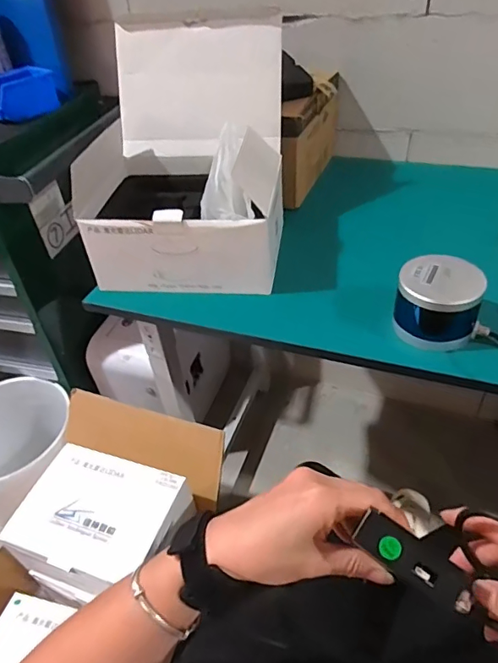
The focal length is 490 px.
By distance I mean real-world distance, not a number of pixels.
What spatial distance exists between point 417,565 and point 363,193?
2.462 feet

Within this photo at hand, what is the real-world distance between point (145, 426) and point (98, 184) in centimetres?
55.5

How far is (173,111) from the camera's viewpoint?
29.45 inches

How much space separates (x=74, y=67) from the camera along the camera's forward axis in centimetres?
105.5

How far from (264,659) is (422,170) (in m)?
0.892

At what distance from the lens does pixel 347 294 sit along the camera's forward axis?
72.4 cm

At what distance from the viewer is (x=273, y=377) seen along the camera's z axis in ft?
4.999

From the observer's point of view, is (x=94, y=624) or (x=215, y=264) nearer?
(x=94, y=624)

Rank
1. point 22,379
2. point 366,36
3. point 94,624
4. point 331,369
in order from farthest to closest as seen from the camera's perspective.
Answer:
point 331,369 > point 22,379 > point 366,36 > point 94,624

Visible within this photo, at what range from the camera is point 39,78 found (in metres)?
0.986

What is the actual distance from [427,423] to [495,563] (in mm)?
1226

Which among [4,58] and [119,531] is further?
[4,58]

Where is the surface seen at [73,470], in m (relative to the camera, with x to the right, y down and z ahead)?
(-0.331, 0.261, 0.923)

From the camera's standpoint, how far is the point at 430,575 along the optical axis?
0.297 meters

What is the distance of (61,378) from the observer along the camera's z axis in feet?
3.919

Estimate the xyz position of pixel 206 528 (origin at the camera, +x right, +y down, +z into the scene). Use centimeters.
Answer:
(-3.1, 14.4, 35.7)

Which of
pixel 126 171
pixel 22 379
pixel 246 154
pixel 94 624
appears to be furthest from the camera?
pixel 22 379

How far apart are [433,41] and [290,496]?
886mm

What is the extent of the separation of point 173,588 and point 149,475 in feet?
1.912

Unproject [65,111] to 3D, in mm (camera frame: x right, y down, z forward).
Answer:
(-386, -463, 1032)

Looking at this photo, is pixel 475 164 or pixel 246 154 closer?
pixel 246 154

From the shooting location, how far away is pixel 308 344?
0.732m

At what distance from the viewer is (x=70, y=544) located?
0.830 m
